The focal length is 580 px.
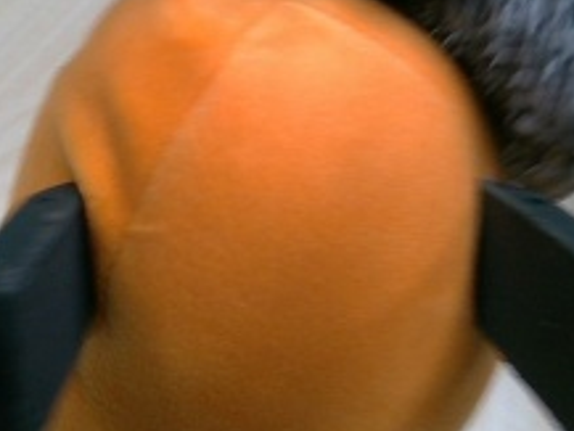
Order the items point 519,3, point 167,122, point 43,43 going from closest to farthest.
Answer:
point 167,122 → point 519,3 → point 43,43

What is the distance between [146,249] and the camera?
3.10 inches

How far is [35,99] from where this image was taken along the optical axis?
265mm

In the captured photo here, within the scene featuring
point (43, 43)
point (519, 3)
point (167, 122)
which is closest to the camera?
point (167, 122)

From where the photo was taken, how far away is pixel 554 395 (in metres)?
0.079

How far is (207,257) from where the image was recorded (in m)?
0.078

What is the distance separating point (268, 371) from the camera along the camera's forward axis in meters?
0.081

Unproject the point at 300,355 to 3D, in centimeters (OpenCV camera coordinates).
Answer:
(0.2, 1.9, 8.2)

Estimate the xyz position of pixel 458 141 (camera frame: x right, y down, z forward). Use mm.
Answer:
(26, -12, 92)

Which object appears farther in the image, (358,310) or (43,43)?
(43,43)

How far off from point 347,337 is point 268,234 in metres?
0.019

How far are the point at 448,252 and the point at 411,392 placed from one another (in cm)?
2.2

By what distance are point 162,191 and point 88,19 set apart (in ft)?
0.916

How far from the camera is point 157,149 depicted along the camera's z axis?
78 millimetres

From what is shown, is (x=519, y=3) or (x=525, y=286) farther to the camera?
(x=519, y=3)

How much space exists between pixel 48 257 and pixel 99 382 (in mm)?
27

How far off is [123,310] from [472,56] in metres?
0.082

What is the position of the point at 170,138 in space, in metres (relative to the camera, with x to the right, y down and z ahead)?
(-0.016, -0.011, 0.077)

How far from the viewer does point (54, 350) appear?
0.233 ft

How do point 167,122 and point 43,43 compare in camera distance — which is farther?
point 43,43

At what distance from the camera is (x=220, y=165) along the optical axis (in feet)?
0.253

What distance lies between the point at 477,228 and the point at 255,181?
0.127ft

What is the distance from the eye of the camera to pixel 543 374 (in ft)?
0.266
